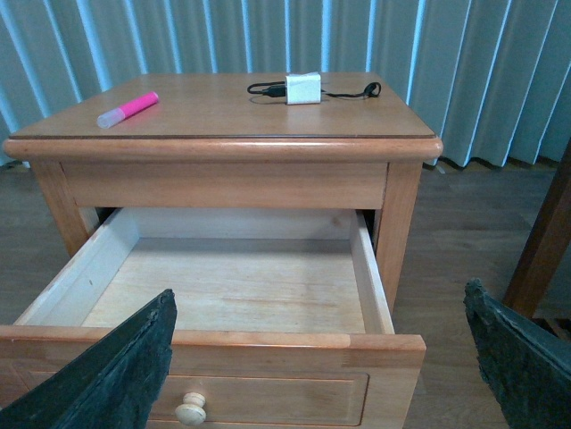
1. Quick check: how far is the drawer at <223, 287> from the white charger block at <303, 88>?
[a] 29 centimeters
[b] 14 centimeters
a
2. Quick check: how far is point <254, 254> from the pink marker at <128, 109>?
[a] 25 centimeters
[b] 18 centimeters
a
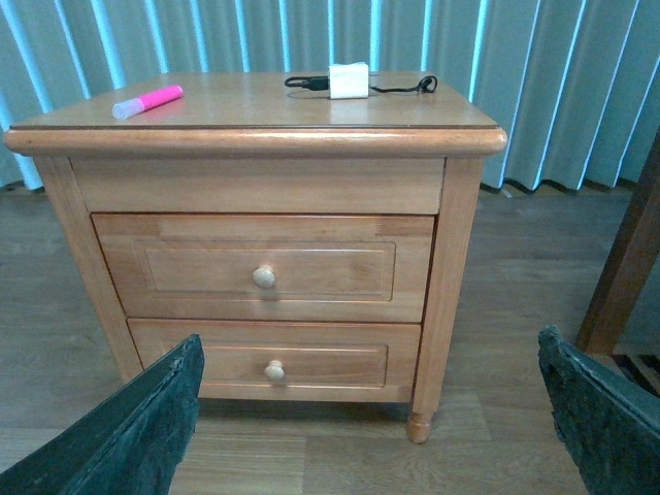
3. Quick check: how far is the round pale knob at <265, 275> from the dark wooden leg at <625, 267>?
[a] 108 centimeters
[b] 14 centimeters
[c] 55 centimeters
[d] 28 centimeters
c
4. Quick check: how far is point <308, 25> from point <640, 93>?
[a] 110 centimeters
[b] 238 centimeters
a
